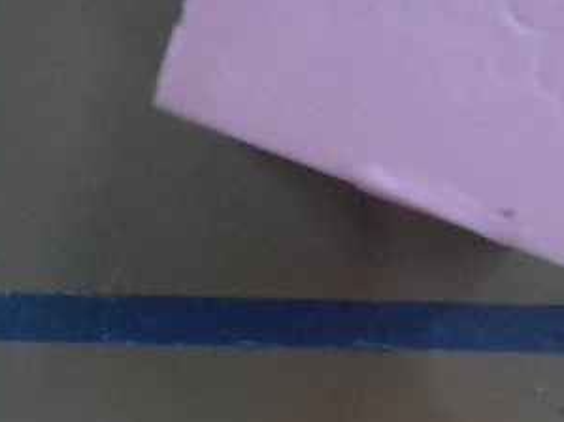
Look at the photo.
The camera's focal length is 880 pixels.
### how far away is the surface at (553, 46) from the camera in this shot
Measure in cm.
11

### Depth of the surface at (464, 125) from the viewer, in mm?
108

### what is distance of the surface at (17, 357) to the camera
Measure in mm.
174

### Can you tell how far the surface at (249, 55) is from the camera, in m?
0.11

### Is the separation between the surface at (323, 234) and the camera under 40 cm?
Yes.

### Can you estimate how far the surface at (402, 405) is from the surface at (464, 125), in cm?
8

